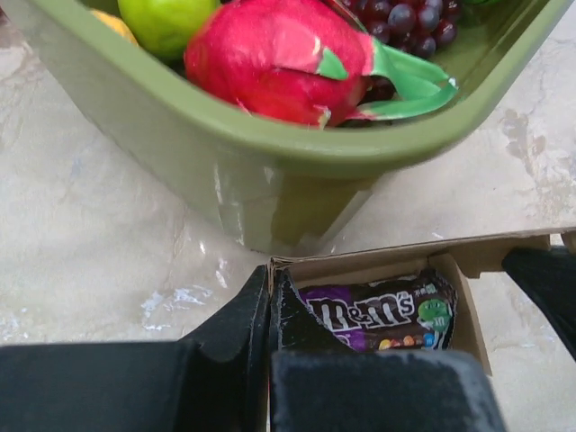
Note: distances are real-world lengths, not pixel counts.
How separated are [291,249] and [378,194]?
102 millimetres

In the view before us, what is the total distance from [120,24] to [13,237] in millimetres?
158

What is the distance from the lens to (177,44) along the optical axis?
0.767ft

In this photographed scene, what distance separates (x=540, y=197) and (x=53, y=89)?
42.4 cm

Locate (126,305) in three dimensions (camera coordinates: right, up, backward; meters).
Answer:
(-0.109, -0.057, -0.228)

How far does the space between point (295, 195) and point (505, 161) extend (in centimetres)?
26.6

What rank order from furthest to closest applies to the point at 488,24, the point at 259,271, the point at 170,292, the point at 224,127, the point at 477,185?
the point at 488,24 → the point at 477,185 → the point at 170,292 → the point at 259,271 → the point at 224,127

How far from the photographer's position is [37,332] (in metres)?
0.215

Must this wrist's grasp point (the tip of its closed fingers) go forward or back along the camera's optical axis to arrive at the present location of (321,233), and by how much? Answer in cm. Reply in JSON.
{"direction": "forward", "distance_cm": 4.7}

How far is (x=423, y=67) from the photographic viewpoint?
255 mm

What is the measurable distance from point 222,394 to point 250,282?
77 mm

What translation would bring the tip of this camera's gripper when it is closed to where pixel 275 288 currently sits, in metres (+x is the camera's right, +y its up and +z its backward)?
(0.002, 0.001, 0.031)

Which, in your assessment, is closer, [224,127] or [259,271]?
[224,127]

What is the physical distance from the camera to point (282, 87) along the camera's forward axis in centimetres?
19.7

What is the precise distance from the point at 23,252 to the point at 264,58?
0.203 metres

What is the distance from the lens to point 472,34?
339mm

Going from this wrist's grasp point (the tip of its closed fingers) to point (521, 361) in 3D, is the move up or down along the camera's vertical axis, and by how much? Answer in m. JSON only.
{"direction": "down", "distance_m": 0.077}

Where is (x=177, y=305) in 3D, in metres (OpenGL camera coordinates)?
(-0.077, -0.058, -0.232)

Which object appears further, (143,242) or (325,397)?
(143,242)

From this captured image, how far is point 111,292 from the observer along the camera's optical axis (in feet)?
0.754

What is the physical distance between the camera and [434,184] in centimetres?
29.6

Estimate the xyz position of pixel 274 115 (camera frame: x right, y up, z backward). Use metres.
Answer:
(-0.012, 0.061, -0.208)

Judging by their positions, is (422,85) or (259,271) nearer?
(259,271)

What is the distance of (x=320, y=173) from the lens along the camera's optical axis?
0.099m

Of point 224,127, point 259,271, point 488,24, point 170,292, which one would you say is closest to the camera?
point 224,127

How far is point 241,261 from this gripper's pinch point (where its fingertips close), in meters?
0.105

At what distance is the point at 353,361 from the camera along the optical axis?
0.032 metres
